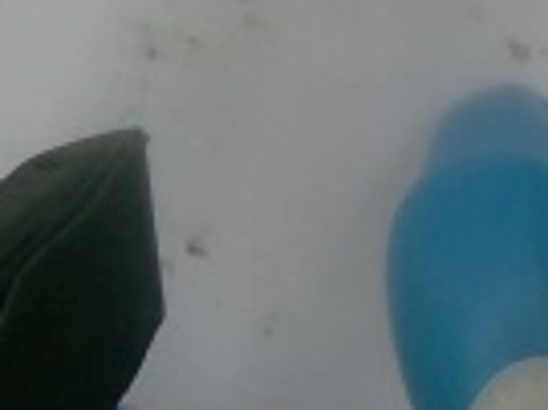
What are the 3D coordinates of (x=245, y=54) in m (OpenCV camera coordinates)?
(-0.010, -0.056, 0.332)

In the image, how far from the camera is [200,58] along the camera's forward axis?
1.105 feet

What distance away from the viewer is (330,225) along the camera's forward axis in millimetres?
339

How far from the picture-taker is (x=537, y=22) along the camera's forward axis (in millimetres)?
303

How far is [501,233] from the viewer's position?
0.561 ft

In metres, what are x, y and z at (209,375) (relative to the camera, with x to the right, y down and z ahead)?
(-0.024, 0.066, 0.365)

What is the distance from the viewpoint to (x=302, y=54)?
1.072 ft

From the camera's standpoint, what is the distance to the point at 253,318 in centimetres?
35.5

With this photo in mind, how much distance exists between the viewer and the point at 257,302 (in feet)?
1.158

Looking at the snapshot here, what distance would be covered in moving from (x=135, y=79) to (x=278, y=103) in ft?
0.182

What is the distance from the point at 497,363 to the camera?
156 millimetres

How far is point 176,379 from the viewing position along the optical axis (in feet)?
1.209

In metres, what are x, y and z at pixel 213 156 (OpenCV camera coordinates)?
(-0.022, -0.019, 0.344)
